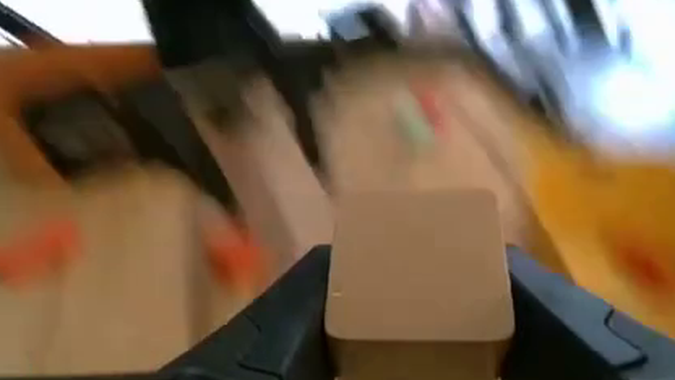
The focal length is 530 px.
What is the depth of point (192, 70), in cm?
25.5
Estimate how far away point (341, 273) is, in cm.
8.5
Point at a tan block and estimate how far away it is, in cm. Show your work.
Location: (419, 294)
Endpoints: (326, 317), (511, 317)
Size in the image = 511 - 326 = 185 px
Actual size ≈ 2.8 cm
Depth = focal length * actual size / size in the image = 530 * 2.8 / 185 = 8.0 cm
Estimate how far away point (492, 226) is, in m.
0.089
